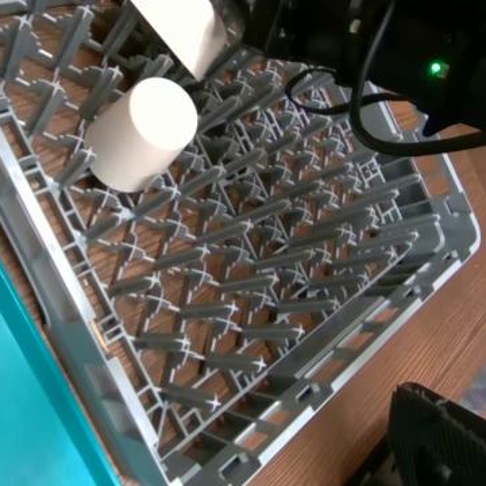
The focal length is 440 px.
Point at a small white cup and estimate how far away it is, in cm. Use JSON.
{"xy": [141, 134], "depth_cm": 31.6}
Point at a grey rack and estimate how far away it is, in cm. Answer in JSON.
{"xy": [230, 282], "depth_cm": 44.8}
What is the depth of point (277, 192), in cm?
49.9
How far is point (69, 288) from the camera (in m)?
0.287
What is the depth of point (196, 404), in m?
0.364
